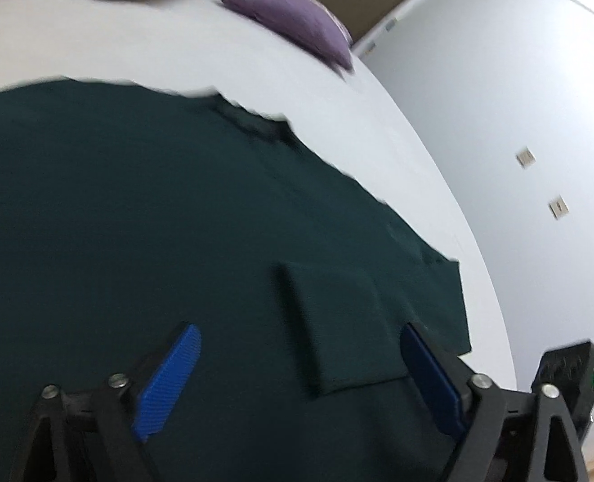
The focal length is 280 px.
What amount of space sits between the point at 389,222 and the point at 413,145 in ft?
1.564

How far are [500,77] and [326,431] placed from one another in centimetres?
199.9

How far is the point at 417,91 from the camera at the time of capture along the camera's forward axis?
1.726 meters

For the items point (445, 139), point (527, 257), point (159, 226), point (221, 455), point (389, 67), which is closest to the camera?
point (221, 455)

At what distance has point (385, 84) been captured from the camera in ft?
6.675

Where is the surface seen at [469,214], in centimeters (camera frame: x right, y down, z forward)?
(96.1, -14.9, 131.7)

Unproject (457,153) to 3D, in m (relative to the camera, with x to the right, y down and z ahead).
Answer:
(0.976, -0.540, 1.415)

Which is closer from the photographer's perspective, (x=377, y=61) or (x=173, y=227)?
(x=173, y=227)

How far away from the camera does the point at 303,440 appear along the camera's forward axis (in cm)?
14.2

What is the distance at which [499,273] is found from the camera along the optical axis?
111.9 cm

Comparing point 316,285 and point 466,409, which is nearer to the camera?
point 466,409

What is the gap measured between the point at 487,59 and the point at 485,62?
0.124 ft

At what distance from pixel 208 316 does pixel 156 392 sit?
0.084 m

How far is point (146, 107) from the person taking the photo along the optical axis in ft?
0.641

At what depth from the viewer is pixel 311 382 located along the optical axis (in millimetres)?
169

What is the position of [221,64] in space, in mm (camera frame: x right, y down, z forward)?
(-110, -257, 327)

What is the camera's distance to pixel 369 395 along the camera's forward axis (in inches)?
7.52

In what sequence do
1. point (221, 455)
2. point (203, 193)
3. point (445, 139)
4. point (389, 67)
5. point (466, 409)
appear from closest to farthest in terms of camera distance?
point (466, 409), point (221, 455), point (203, 193), point (445, 139), point (389, 67)

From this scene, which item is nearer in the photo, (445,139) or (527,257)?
(527,257)

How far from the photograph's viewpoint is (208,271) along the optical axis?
0.165 m

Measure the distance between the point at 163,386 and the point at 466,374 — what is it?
0.327 ft

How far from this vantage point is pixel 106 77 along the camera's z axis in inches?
7.53

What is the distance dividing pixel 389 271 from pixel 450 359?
0.220 metres
